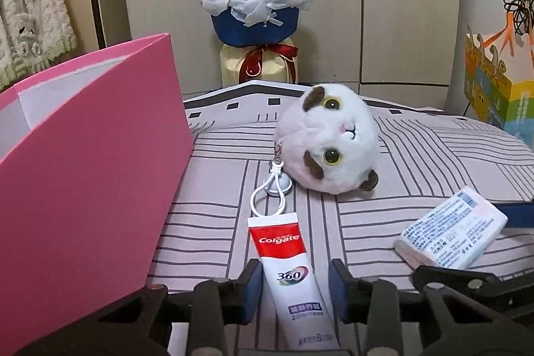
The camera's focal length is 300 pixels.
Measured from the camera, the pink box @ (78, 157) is 99 mm away.
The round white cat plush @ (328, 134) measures 65 mm across.
